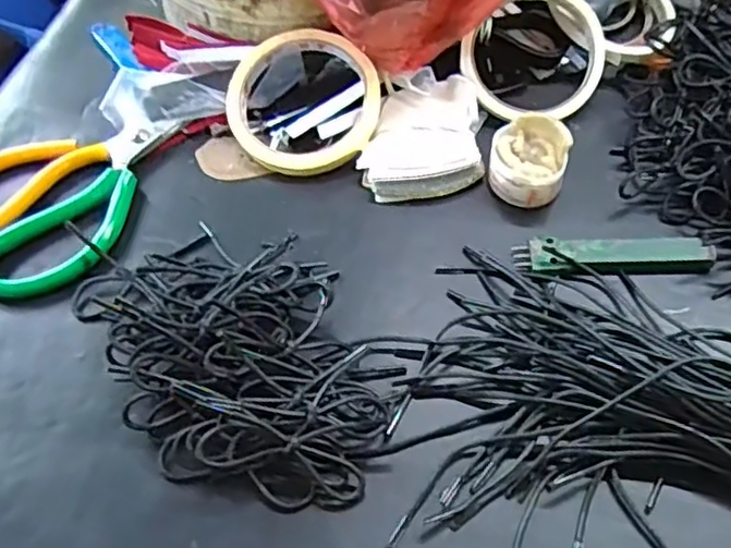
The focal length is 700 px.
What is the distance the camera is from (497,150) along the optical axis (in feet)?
1.326

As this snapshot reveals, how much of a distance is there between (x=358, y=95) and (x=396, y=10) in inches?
2.21

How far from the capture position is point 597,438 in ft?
1.034

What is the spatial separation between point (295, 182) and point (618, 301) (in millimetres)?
201

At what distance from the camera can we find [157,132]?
0.448m

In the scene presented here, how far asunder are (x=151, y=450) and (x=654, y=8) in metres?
0.437

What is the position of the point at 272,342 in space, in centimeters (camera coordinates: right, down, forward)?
(-4.3, 3.3, 33.9)

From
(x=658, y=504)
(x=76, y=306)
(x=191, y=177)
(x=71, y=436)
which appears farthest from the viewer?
(x=191, y=177)

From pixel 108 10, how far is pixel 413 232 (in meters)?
0.307

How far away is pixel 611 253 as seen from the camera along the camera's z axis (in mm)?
377

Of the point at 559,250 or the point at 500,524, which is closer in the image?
the point at 500,524

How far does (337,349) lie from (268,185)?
125 mm

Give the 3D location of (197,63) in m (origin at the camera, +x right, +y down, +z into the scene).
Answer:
(-0.107, -0.136, 0.468)

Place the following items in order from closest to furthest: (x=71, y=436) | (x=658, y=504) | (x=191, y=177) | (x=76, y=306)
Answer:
1. (x=658, y=504)
2. (x=71, y=436)
3. (x=76, y=306)
4. (x=191, y=177)

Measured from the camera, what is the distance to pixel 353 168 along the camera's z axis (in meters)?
0.430

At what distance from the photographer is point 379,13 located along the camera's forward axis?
41.2 centimetres

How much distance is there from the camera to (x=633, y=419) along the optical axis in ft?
1.025

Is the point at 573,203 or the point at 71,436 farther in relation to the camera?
the point at 573,203

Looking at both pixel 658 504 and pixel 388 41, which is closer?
pixel 658 504

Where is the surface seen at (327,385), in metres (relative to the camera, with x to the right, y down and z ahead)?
(-0.017, 0.052, 0.329)

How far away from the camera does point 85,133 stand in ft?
1.533

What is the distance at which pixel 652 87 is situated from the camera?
44.0 cm

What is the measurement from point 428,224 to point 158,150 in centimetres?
17.5
